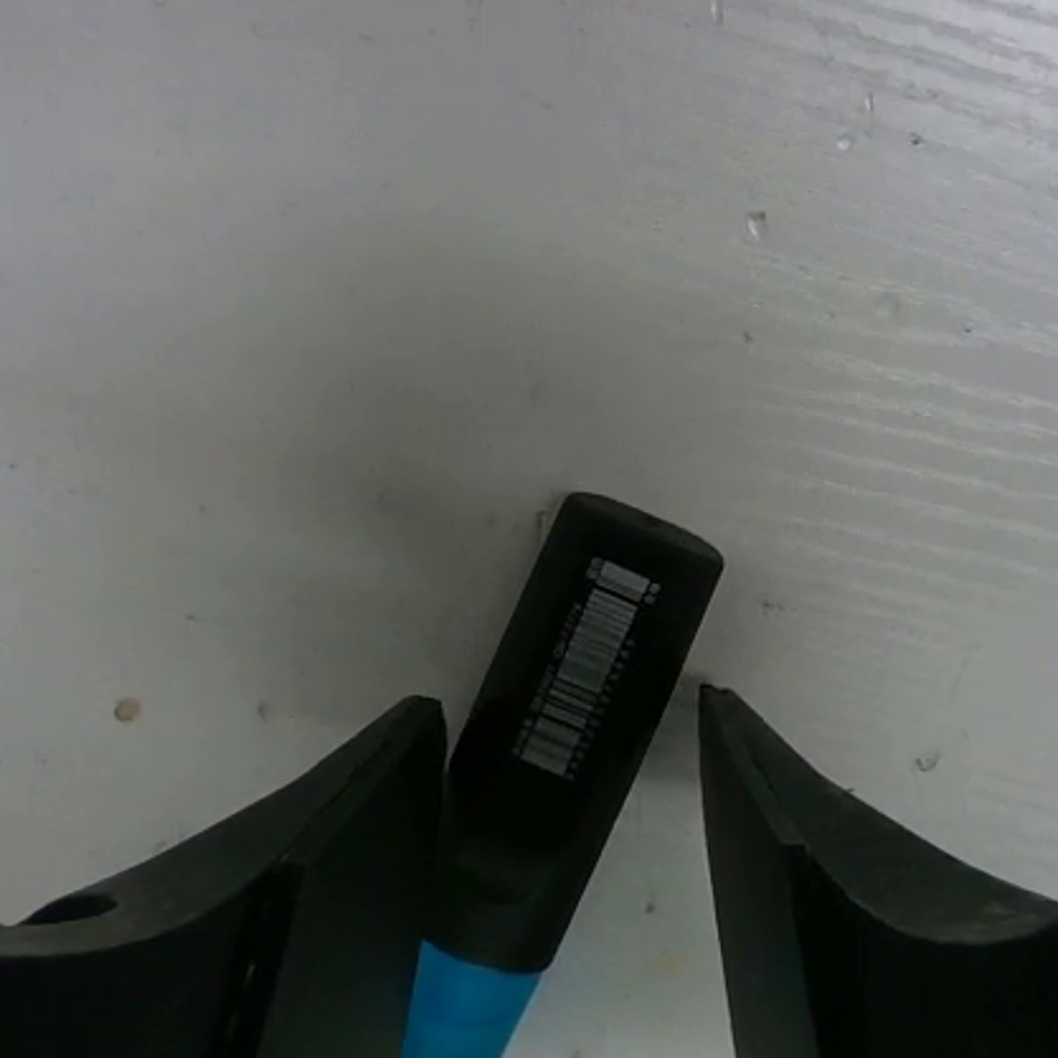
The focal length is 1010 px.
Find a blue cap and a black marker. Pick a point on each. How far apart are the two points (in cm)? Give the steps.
Blue cap: at (468, 1005), depth ≈ 15.6 cm
Black marker: at (582, 678), depth ≈ 14.0 cm
Gap across the image ≈ 5.6 cm
Depth gap = 15.6 - 14.0 = 1.6 cm
Total distance = √(gap across the image² + depth gap²) = √(5.6² + 1.6²) = 5.8 cm
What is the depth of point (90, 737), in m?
0.168
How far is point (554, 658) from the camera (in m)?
0.140
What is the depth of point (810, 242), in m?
0.129
